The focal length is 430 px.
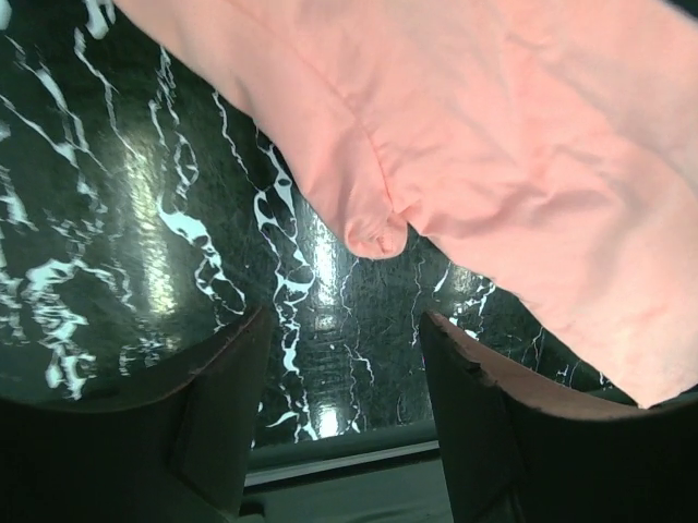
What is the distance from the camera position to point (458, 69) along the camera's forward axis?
25.2 cm

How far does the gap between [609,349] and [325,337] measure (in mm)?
259

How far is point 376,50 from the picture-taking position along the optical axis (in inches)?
8.81

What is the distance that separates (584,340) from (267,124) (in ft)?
1.03

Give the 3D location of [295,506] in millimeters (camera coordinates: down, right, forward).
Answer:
(198, -46, 346)

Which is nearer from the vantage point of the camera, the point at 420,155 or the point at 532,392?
the point at 532,392

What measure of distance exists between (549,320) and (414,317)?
11.8cm

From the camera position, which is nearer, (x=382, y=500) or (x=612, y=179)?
(x=612, y=179)

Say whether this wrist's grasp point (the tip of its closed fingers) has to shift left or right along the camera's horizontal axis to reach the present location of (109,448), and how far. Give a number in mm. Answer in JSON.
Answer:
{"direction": "left", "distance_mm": 28}

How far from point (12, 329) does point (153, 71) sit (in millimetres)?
171

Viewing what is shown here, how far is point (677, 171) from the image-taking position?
0.33 meters

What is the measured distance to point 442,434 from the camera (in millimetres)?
123

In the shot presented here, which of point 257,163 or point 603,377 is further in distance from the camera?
point 603,377

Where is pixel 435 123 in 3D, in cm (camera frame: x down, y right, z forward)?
(-8.5, 5.1, 25.3)

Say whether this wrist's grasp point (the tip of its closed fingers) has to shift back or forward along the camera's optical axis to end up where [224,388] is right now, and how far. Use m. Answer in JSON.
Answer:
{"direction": "back", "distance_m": 0.051}

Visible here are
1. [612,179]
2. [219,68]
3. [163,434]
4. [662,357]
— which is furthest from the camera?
[662,357]

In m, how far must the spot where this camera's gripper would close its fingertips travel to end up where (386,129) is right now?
0.14

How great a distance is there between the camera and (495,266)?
303mm

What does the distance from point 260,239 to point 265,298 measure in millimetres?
40

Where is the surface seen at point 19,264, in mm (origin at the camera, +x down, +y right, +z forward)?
(-1, -187, 237)

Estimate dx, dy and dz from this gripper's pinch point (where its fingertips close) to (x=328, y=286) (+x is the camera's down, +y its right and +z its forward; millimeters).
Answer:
(-5, -13, 139)

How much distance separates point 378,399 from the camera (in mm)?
332

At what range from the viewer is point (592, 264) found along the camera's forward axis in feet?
1.11

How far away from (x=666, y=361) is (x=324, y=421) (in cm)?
32.2

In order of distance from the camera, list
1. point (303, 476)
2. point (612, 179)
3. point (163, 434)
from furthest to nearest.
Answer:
point (303, 476) → point (612, 179) → point (163, 434)

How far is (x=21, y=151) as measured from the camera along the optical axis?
0.720 ft

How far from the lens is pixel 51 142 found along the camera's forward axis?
0.22 metres
